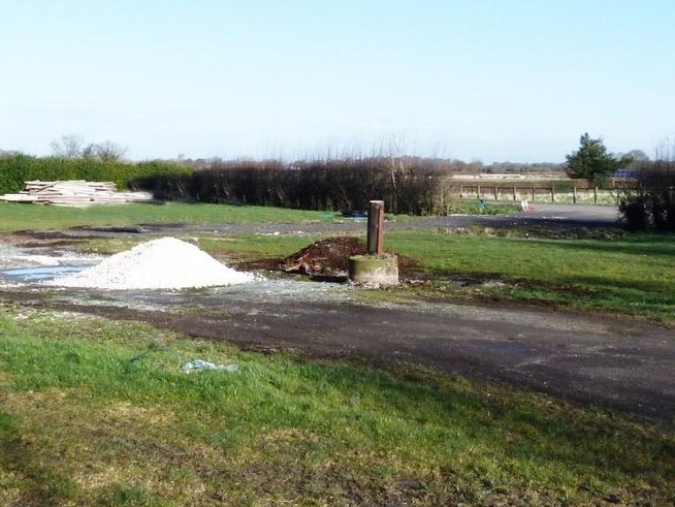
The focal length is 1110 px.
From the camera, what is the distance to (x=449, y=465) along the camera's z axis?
6.52 metres

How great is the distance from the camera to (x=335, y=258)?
19.3m

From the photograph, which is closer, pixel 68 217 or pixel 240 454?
pixel 240 454

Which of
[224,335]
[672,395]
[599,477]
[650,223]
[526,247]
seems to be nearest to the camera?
[599,477]

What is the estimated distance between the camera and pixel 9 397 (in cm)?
805

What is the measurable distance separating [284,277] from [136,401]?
10374mm

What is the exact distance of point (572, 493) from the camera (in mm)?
6013

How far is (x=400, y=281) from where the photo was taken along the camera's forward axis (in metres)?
18.0

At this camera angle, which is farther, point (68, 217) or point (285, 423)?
point (68, 217)

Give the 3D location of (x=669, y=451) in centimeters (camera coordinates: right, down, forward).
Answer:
(207, 123, 701)

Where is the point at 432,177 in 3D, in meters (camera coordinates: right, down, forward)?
(4.00, -3.21, 46.33)

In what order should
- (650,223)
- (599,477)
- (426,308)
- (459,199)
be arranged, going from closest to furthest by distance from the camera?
1. (599,477)
2. (426,308)
3. (650,223)
4. (459,199)

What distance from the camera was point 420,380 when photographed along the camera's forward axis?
9.19 metres

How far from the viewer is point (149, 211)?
141 feet

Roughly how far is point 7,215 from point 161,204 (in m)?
12.1

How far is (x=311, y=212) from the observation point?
153ft

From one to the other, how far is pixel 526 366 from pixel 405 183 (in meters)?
37.4

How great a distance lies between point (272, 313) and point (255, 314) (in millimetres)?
249

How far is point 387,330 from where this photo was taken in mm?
12206

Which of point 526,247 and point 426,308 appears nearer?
point 426,308

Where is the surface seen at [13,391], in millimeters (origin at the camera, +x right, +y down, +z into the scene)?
(-2355, 1000, 8233)

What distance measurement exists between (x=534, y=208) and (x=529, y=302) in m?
35.8

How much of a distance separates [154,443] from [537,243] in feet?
71.0
